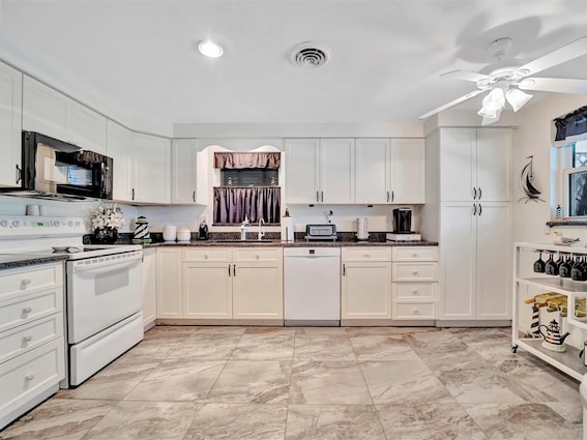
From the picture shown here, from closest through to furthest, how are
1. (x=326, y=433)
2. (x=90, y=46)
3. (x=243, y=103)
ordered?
(x=326, y=433)
(x=90, y=46)
(x=243, y=103)

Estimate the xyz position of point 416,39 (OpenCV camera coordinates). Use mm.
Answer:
(776, -1132, 1841)

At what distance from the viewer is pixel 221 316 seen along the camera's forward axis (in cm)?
329

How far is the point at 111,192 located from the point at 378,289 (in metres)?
2.85

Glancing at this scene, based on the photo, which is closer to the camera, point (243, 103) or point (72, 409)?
point (72, 409)

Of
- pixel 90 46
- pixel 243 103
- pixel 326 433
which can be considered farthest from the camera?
pixel 243 103

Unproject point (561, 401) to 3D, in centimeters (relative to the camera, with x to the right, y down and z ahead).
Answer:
(171, 116, 183)

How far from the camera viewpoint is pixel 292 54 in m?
2.02

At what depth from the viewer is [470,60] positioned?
2061mm

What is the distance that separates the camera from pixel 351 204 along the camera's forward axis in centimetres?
361

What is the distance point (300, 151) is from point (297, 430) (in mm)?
2715

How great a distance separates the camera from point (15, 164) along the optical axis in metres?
2.07

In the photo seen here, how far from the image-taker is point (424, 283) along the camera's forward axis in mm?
3174

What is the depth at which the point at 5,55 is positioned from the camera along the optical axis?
1988 millimetres

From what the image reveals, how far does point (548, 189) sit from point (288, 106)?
258 centimetres

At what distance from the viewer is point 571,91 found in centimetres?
171

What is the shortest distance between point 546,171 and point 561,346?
5.08 feet

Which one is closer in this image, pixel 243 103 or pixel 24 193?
pixel 24 193

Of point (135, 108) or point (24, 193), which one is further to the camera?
point (135, 108)

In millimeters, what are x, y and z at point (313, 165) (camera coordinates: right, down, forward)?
(237, -649, 3517)

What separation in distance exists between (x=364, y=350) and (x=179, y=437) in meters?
1.62

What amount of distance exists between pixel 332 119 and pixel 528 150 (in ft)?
6.67

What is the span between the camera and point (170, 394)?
6.59 ft
